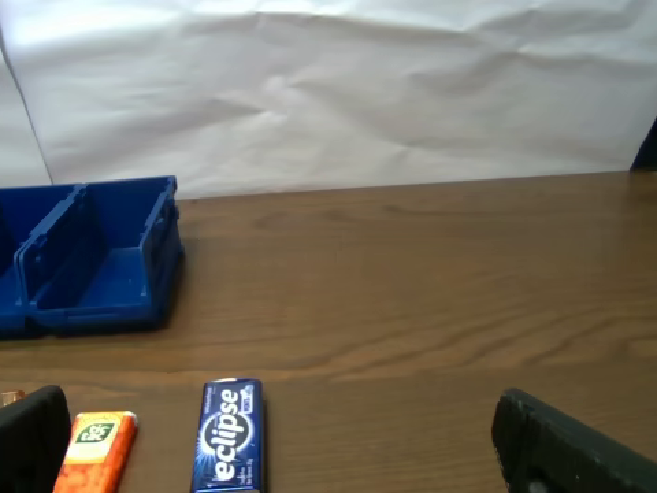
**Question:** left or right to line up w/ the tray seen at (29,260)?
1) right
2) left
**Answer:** 2

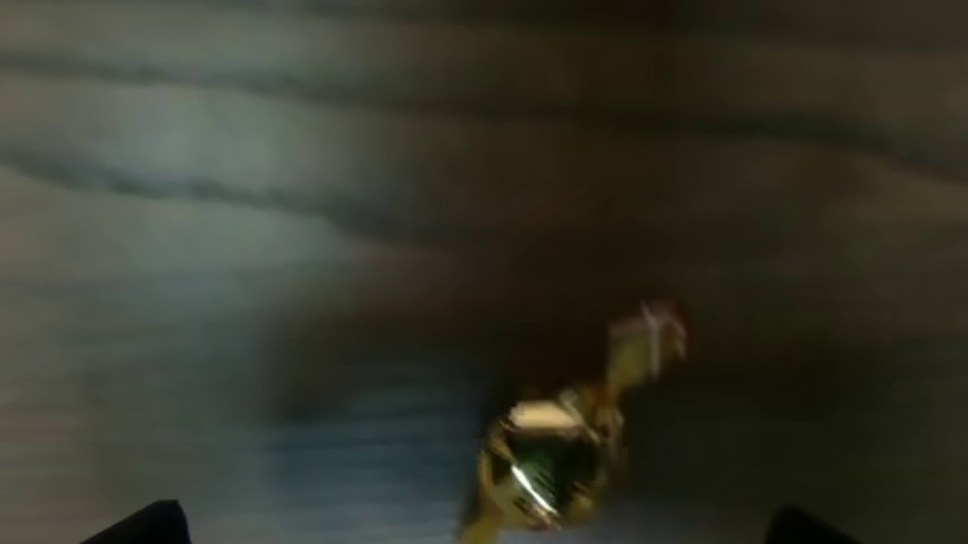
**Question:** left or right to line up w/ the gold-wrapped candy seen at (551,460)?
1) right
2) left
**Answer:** 1

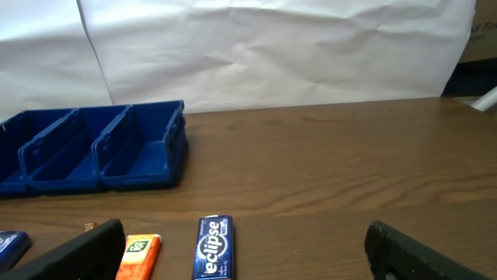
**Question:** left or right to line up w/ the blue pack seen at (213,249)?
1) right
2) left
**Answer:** 2

